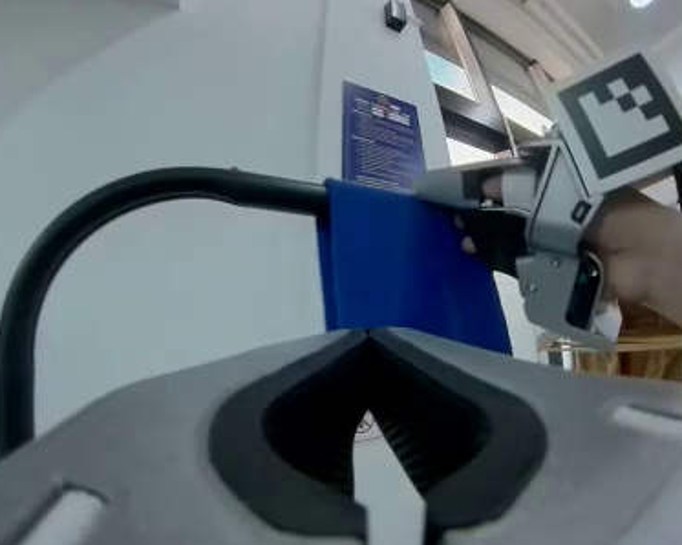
distance camera to the cloth located at <406, 266>	19 cm
d_depth(point <370, 2>, point <214, 97>)	31 cm
distance from camera to point <479, 269>	21 cm
point <370, 117> depth from viewpoint	76 cm
distance point <370, 117> to the cloth located at <406, 266>	74 cm
